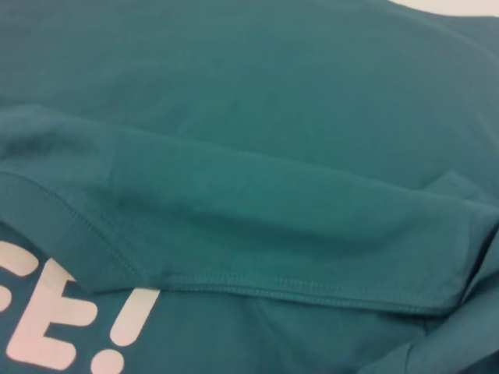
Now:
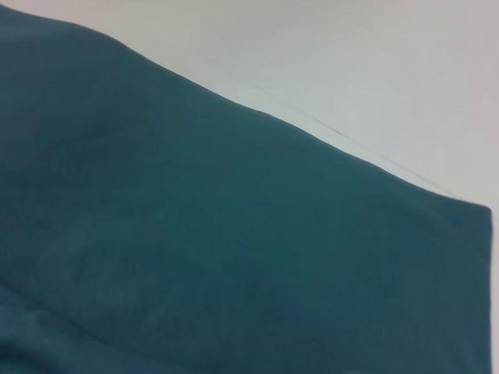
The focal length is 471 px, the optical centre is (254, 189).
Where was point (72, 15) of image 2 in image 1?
out of view
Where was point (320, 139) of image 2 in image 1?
out of view
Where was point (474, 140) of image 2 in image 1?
out of view
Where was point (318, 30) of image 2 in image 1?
out of view
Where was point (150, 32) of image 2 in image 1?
out of view
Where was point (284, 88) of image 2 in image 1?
out of view
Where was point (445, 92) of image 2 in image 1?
out of view
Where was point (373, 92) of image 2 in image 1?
out of view
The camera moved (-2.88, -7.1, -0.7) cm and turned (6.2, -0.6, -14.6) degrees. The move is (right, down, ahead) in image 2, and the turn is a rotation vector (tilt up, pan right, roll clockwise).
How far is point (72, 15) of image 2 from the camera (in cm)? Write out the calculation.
Same point in image 1: out of view, so can't triangulate
Depth ≈ 45.0 cm
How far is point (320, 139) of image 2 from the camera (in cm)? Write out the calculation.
Same point in image 1: out of view, so can't triangulate
Depth ≈ 42.3 cm
